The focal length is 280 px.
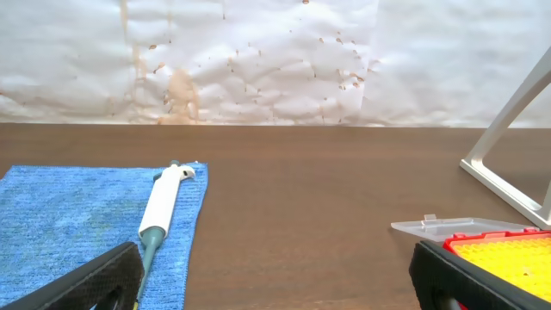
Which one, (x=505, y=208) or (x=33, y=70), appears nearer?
(x=505, y=208)

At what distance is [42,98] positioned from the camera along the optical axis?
559 millimetres

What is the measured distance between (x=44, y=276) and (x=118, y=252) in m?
0.26

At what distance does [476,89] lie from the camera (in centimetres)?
63.5

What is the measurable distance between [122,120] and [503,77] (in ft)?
2.80

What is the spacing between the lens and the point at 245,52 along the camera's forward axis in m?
0.56

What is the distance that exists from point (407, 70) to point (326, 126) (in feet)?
0.69

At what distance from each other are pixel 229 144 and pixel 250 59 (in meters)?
0.18

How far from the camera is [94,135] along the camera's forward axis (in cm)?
54.3

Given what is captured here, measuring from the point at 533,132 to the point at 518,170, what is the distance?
255mm

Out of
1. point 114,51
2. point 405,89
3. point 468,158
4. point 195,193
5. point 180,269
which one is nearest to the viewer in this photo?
point 180,269

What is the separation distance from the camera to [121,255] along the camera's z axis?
8.9 cm

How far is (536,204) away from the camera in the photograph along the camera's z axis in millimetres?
392

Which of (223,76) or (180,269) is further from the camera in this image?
(223,76)

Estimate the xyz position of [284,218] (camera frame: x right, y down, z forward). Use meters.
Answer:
(0.019, 0.081, 0.364)

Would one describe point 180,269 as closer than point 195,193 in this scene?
Yes

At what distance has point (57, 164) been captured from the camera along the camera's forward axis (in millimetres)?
445

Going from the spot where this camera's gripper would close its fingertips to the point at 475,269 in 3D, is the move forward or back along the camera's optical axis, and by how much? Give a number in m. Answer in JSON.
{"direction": "back", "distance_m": 0.026}

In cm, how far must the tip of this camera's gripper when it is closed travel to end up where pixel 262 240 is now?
24.1

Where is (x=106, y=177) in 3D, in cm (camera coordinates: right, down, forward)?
(-24.5, 3.3, 41.5)

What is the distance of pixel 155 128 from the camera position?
1.918 feet

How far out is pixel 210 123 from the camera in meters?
0.61

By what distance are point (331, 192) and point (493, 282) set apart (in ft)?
1.17

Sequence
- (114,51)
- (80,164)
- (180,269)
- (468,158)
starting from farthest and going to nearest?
(114,51) → (468,158) → (80,164) → (180,269)

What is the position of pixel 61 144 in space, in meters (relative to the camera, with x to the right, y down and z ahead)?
(-0.380, -0.021, 0.504)

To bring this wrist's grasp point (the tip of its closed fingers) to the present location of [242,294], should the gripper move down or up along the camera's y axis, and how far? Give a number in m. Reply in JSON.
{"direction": "down", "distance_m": 0.097}

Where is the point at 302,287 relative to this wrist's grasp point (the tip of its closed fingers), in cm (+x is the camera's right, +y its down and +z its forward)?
(3.2, 9.5, 18.1)
